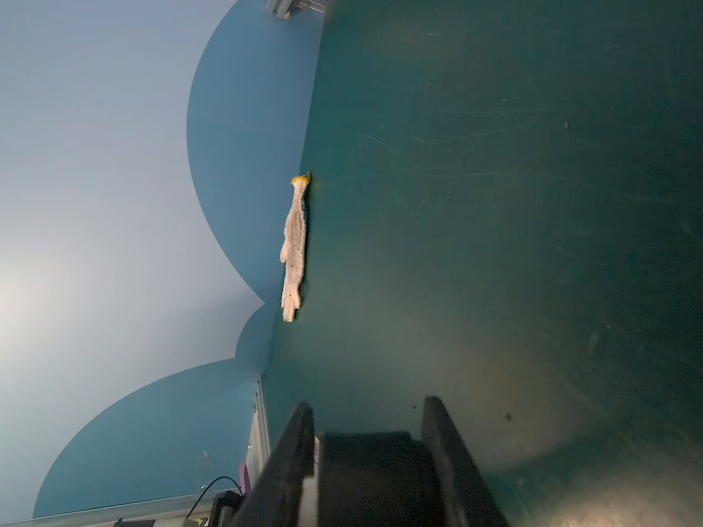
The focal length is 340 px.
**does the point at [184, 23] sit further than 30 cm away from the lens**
Yes.

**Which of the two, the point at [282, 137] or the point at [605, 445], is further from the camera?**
The point at [282, 137].

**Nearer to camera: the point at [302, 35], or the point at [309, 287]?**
The point at [309, 287].

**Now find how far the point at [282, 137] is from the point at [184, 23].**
Approx. 22.8 cm.

